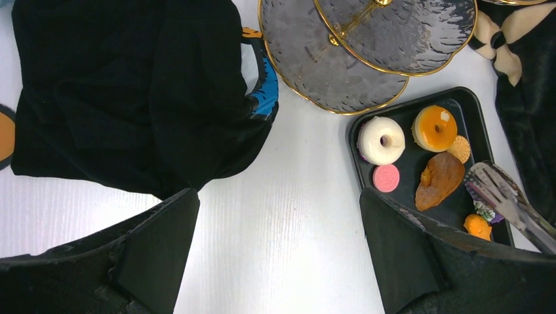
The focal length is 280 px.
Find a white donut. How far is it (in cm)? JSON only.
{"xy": [381, 143], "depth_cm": 41.1}
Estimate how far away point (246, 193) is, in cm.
37.3
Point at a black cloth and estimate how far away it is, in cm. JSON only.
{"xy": [134, 123], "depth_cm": 29.3}
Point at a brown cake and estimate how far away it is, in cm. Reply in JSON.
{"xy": [442, 174], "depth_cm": 42.3}
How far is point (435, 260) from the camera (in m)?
0.077
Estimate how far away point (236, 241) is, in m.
0.369
